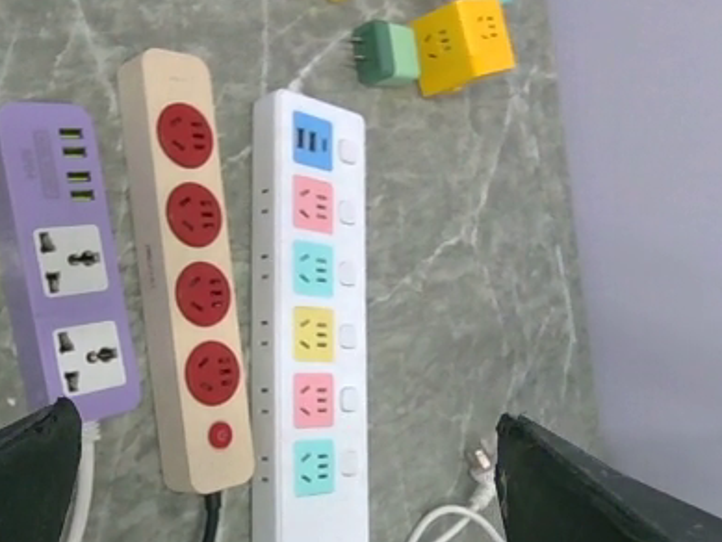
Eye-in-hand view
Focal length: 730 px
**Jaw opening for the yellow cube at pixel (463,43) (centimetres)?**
About 7.2 centimetres across.

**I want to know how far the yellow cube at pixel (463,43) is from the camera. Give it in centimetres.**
54.8 centimetres.

